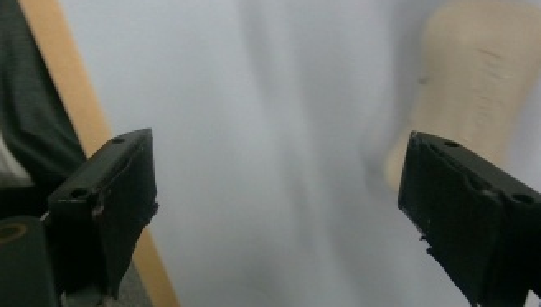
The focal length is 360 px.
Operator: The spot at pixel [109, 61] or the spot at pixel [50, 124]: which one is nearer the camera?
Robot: the spot at pixel [109, 61]
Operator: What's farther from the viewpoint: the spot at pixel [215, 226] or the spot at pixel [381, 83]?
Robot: the spot at pixel [215, 226]
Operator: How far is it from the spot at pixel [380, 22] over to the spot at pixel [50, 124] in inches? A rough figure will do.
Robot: 9 in
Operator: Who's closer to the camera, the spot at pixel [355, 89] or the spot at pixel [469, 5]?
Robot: the spot at pixel [469, 5]
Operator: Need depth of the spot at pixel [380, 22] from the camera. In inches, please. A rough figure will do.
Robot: 7 in
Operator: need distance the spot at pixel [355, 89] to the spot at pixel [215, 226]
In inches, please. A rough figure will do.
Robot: 4 in
